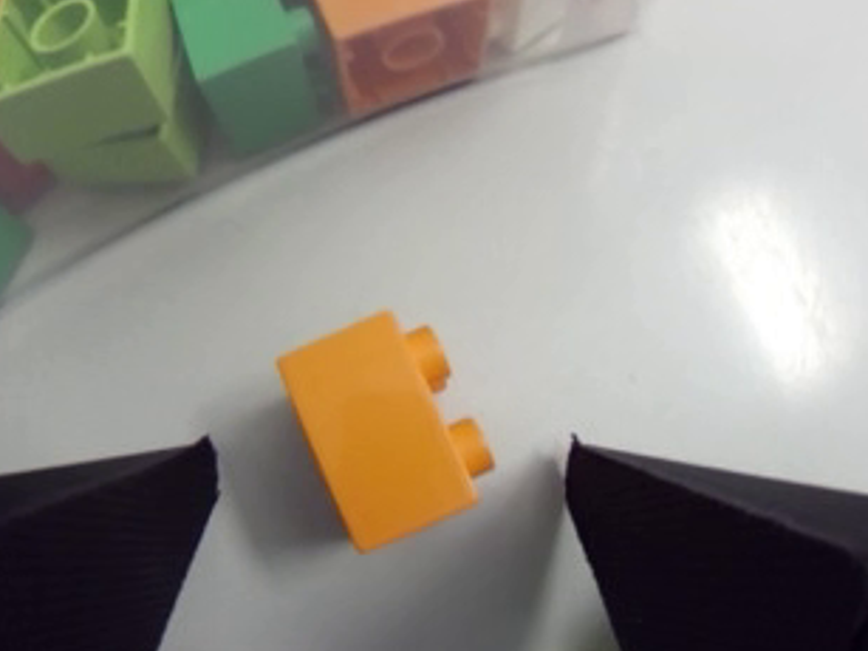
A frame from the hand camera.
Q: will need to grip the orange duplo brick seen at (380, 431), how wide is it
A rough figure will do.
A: 19 mm.
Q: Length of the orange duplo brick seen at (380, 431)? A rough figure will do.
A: 31 mm.
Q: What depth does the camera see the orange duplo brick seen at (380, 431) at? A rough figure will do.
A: 90 mm.
